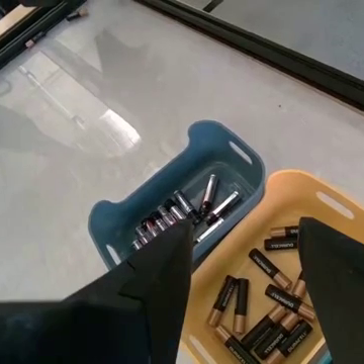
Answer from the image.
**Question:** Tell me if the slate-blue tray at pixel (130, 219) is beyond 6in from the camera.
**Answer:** Yes

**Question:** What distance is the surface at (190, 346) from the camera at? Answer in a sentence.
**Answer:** The surface at (190, 346) sits about 9.0in away.

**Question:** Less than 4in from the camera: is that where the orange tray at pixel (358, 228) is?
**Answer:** No

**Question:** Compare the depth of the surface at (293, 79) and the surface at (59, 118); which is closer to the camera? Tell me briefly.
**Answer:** Should be the surface at (293, 79).

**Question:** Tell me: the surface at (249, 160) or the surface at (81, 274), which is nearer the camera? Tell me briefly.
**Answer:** The surface at (249, 160), it seems.

